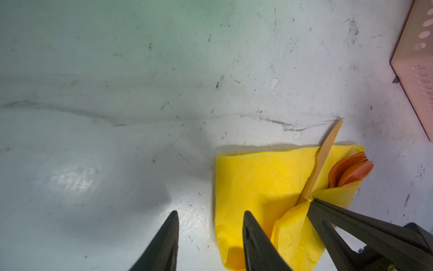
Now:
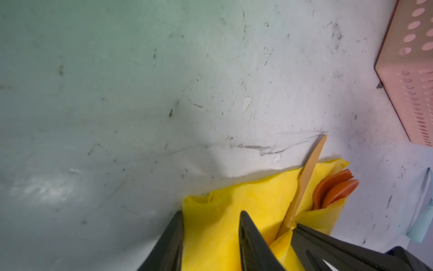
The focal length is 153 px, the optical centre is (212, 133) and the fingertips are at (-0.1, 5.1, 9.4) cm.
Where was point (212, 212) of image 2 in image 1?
[241, 171]
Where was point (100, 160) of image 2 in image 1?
[168, 115]
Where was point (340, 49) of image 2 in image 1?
[356, 43]
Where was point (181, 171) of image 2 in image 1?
[221, 134]
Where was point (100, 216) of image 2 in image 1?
[164, 158]
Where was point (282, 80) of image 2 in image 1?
[304, 67]
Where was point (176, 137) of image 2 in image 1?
[220, 105]
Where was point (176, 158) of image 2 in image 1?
[218, 122]
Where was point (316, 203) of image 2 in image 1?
[331, 182]
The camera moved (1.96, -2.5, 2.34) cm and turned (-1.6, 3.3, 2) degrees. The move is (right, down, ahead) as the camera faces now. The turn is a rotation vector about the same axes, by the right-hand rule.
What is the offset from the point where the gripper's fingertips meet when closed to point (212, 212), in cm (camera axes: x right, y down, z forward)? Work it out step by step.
Same point in image 1: (241, 171)
Lens distortion: small
Without the rotation = (241, 171) rotated by (1.6, -3.3, -2) degrees = (233, 165)
Disparity in y = 165 - 212 = -47 px
Pixels from centre = 165 - 133 = 32 px
Depth = (focal length × move down - pixels from centre × move ahead) / disparity = (153 × (-2.5) - 32 × 2.34) / (-47) = (-382.5 - 74.88) / (-47) = -457.38 / (-47) = 9.7 cm
Right of the camera ≈ 0.0 cm
Down from the camera ≈ 4.7 cm
From the fingertips = (right, down, depth) - fingertips = (0.0, 4.7, 9.7) - (-0.1, 5.1, 9.4) = (0.1, -0.4, 0.3) cm
Would closing now pinch that exact spot? yes
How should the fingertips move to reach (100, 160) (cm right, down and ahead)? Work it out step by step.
Same point in image 1: (168, 115)
Lens distortion: small
Without the rotation = (168, 115) rotated by (1.6, -3.3, -2) degrees = (157, 112)
Disparity in x = 157 - 100 = 57 px
Pixels from centre = 157 - 212 = -55 px
Depth = (focal length × move right - pixels from centre × move ahead) / disparity = (153 × 1.96 - (-55) × 2.34) / 57 = (299.88 - (-128.7)) / 57 = 428.58 / 57 = 7.5 cm
Right of the camera = (x - centre x) × depth / focal length = (100 - 212) × 7.5 / 153 = -5.5 cm
Down from the camera = (y - centre y) × depth / focal length = (160 - 133) × 7.5 / 153 = 1.3 cm
From the fingertips = (right, down, depth) - fingertips = (-5.5, 1.3, 7.5) - (-0.1, 5.1, 9.4) = (-5.4, -3.8, -1.9) cm
Would closing now pinch that exact spot? no
